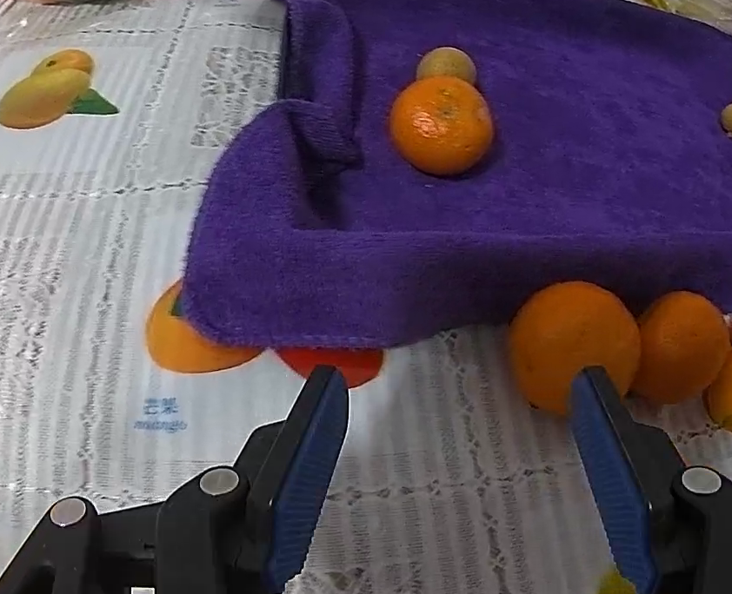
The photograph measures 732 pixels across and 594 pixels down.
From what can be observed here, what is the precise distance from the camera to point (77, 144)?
8.31 inches

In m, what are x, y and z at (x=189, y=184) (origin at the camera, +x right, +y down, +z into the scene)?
(-0.072, -0.043, 0.205)

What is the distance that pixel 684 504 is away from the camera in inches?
2.63

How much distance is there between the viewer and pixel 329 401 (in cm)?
10.7

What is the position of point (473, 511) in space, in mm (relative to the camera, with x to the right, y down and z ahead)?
(30, 66, 151)

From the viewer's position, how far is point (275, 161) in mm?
165

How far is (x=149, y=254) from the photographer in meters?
0.187

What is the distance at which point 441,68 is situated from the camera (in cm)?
22.5

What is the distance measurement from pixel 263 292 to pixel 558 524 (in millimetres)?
116

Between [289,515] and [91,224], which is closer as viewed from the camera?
[289,515]

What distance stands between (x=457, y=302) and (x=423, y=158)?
65 millimetres

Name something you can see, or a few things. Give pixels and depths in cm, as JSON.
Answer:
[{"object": "large orange", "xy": [572, 343], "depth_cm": 14.5}]

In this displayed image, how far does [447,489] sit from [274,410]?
0.058m

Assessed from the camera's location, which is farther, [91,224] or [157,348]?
[91,224]

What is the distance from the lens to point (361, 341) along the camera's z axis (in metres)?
0.171

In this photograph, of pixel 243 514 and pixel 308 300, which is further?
pixel 308 300

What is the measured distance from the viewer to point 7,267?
175 mm

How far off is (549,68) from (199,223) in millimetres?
223
